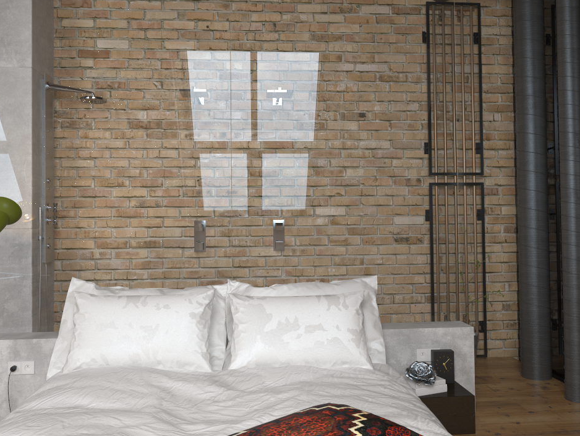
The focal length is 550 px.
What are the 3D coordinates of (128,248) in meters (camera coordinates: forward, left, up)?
(3.28, 0.96, -0.18)

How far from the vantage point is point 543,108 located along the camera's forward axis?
152 inches

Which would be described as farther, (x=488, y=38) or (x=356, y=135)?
(x=488, y=38)

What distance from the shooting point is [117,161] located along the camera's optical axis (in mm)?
3284

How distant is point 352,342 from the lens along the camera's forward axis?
2728 mm

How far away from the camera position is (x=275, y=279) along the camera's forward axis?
3335 mm

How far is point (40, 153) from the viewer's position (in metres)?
3.26

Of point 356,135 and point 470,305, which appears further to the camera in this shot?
point 470,305

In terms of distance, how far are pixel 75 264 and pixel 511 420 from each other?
2.65 m

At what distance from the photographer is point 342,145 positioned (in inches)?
133

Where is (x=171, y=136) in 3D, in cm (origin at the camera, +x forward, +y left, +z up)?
(331, 71, 49)

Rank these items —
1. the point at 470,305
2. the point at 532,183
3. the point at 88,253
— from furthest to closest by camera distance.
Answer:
the point at 470,305 > the point at 532,183 > the point at 88,253

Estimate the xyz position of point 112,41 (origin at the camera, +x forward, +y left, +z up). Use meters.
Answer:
(3.29, 1.06, 1.05)

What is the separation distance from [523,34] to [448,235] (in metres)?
1.64

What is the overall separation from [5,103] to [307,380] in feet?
7.77

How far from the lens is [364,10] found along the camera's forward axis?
340 centimetres

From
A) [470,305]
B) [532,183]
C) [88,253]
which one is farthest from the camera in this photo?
[470,305]

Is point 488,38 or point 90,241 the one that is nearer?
point 90,241

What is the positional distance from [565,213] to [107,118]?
113 inches

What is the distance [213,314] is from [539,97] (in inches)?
107

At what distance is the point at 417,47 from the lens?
3416 mm

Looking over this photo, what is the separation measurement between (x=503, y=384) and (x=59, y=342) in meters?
2.84

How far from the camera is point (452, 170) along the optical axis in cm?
342
